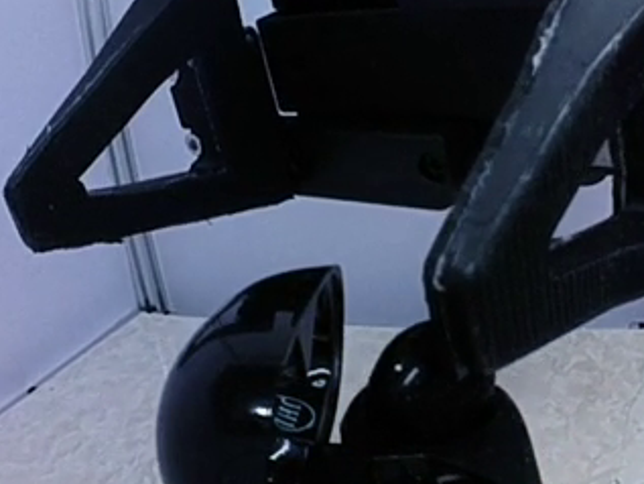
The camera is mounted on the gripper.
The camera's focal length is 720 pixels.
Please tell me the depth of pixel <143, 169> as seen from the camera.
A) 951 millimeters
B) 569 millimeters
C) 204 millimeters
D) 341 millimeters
A)
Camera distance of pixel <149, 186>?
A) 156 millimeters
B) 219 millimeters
A)
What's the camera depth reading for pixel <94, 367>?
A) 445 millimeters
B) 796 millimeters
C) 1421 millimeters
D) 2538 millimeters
B)
